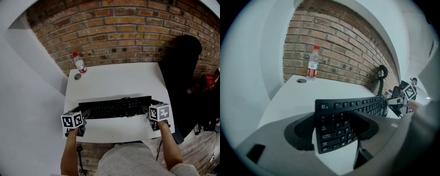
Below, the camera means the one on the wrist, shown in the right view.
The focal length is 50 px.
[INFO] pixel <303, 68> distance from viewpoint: 360 mm
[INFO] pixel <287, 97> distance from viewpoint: 175 mm
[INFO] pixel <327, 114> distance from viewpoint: 98 mm
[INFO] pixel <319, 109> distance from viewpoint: 97 mm
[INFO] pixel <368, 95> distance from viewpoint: 415 mm
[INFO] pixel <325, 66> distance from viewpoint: 401 mm
